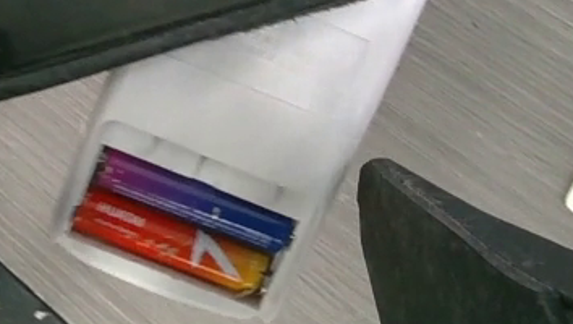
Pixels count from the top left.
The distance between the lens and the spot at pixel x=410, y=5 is 0.14 m.
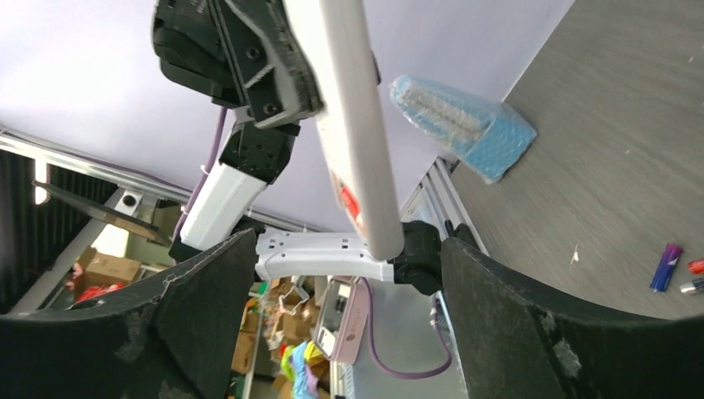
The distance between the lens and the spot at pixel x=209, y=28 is 0.26 m.
